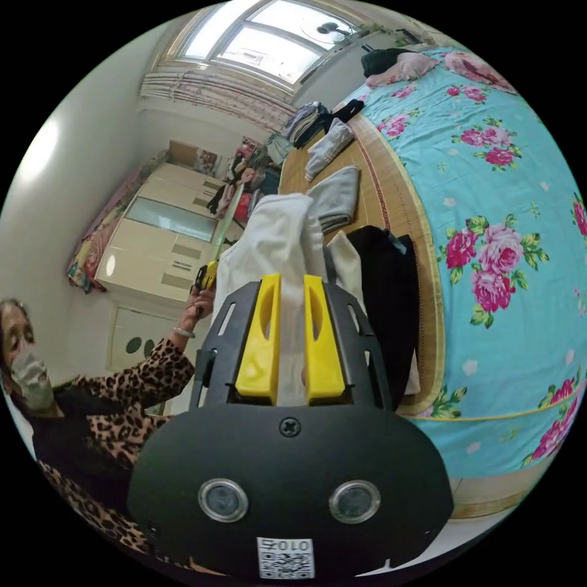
does pixel (392, 336) sit closer to the lens than pixel (355, 207) does
(1) Yes
(2) No
=> (1)
I want to know how far pixel (197, 227) is from the camera.
(1) 2.47 m
(2) 0.76 m
(3) 1.37 m
(4) 4.47 m
=> (1)
Need the camera-distance difference: pixel (162, 315) minus pixel (176, 290).
(1) 0.21 m
(2) 0.36 m
=> (2)
What's the depth to pixel (217, 210)?
(1) 7.71 m
(2) 4.37 m
(3) 1.40 m
(4) 2.48 m
=> (4)
Does the gap between the lens and pixel (210, 189) exceed 6 m?
(1) Yes
(2) No
=> (2)
